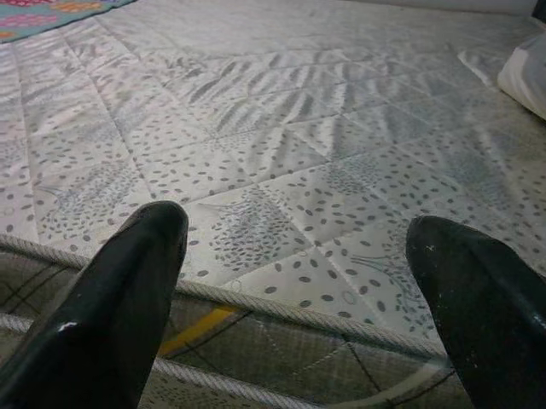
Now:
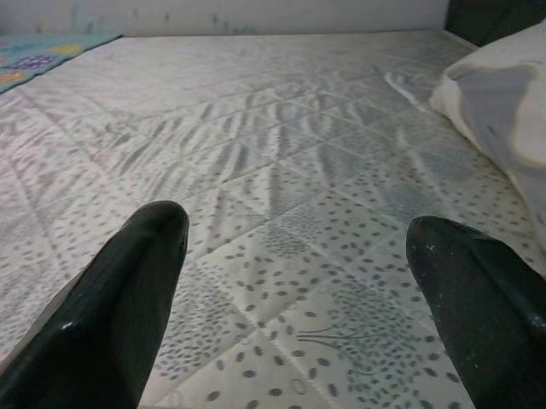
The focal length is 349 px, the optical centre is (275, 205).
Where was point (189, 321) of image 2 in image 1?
[252, 229]
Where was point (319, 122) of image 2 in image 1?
[386, 86]
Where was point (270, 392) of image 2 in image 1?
[323, 297]
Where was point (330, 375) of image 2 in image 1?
[380, 294]
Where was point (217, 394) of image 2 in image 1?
[275, 289]
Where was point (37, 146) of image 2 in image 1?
[115, 68]
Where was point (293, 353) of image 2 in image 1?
[346, 270]
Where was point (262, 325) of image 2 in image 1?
[318, 244]
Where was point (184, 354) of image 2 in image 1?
[246, 253]
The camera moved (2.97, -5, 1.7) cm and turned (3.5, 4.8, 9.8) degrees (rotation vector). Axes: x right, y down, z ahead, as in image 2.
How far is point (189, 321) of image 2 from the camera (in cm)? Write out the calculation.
Match in image 1: (252, 229)
Lens distortion: small
Corrected for the turn = (252, 229) rotated by (-3.5, -4.8, -9.8) degrees = (229, 257)
Disparity in y = 257 - 321 = -64 px
Pixels from centre = 257 - 205 = 52 px
Depth = (focal length × move down - pixels from centre × move ahead) / disparity = (349 × (-5) - 52 × 1.7) / (-64) = (-1745 - 88.4) / (-64) = -1833.4 / (-64) = 28.6 cm
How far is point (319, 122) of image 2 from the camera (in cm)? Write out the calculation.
Match in image 1: (386, 86)
Lens distortion: small
Corrected for the turn = (386, 86) rotated by (-3.5, -4.8, -9.8) degrees = (334, 97)
Disparity in y = 97 - 122 = -25 px
Pixels from centre = 97 - 205 = -108 px
Depth = (focal length × move down - pixels from centre × move ahead) / disparity = (349 × (-5) - (-108) × 1.7) / (-25) = (-1745 - (-183.6)) / (-25) = -1561.4 / (-25) = 62.5 cm
